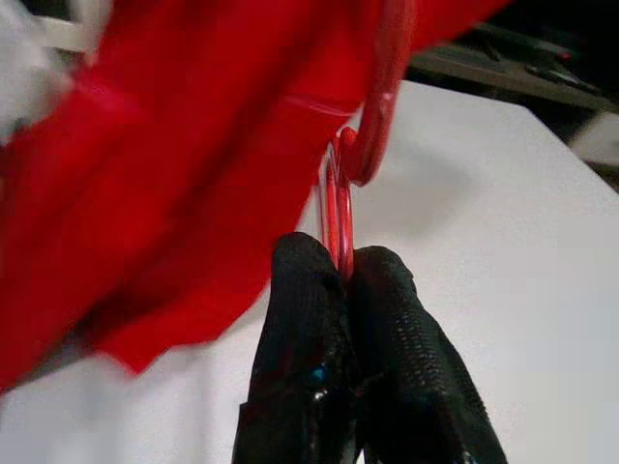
sensor-to-spot at x=336, y=332 distance ... 2.5 in.
the spot at x=423, y=219 observed depth ... 14.2 in.
est. distance the spot at x=336, y=332 to the spot at x=403, y=324 ... 0.5 in.
the spot at x=403, y=324 range from camera ... 2.6 in.
the spot at x=132, y=373 depth ... 7.7 in.
the spot at x=212, y=409 / the spot at x=218, y=355 distance ... 1.1 in.
